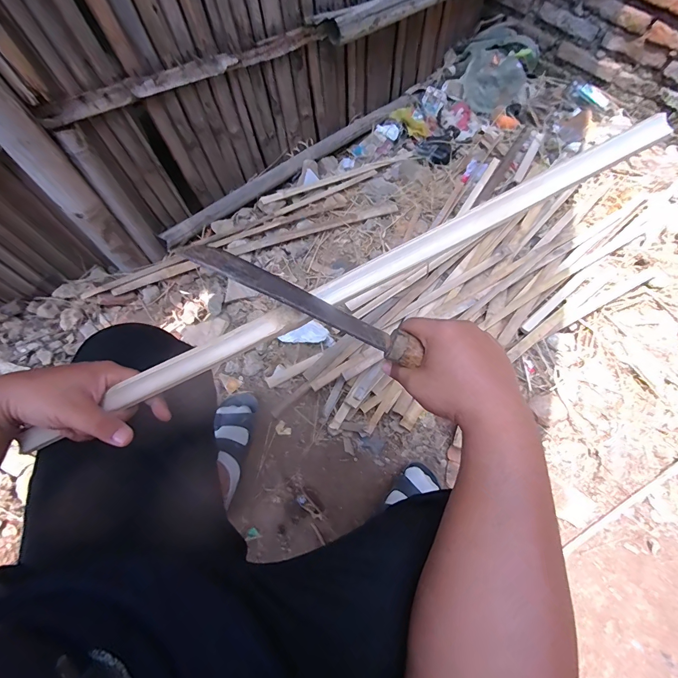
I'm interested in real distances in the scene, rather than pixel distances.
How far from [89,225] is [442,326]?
81.9 centimetres

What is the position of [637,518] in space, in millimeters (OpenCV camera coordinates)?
(588, 354, 696)

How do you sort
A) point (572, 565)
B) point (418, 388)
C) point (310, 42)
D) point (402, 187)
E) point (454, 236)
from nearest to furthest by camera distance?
point (418, 388) < point (454, 236) < point (572, 565) < point (310, 42) < point (402, 187)

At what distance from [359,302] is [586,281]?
0.565 metres

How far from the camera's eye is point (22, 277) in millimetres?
845

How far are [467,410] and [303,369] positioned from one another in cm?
57.7

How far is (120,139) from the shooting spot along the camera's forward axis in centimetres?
75.7

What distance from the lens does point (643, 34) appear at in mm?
1025

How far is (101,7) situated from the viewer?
2.063 ft

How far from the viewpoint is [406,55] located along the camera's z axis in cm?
112.0

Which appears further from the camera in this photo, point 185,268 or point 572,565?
point 185,268

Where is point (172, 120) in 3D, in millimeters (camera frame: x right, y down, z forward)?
(-368, -482, 801)

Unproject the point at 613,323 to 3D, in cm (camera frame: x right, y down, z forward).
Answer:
(65.3, -3.4, 84.6)

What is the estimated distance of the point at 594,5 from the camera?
1.067 meters

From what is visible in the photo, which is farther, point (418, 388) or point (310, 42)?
point (310, 42)

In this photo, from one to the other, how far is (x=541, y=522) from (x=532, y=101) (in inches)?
56.27

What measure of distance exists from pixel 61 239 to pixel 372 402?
792 mm

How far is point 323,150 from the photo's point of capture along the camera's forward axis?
110.7 cm

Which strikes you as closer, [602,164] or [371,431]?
[602,164]

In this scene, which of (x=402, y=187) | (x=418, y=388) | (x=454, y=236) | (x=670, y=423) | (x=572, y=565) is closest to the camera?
(x=418, y=388)

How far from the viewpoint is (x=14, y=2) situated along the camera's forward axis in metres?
0.598

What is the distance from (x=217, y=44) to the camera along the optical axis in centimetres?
77.0

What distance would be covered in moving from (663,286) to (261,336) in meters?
1.020
